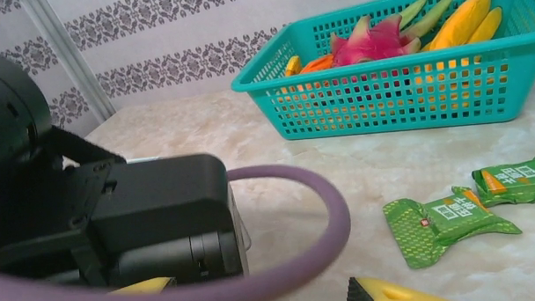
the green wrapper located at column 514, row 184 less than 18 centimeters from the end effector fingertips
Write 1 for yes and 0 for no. 0
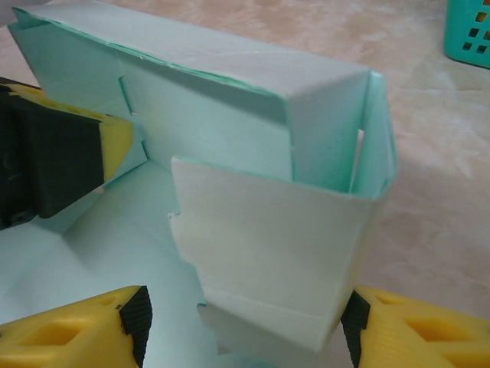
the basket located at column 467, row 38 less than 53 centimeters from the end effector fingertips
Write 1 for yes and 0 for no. 1
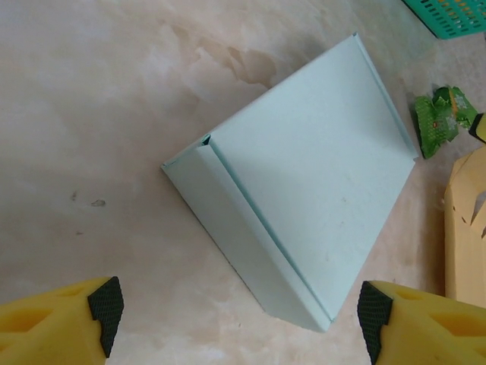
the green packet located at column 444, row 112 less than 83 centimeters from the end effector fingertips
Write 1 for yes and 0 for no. 1
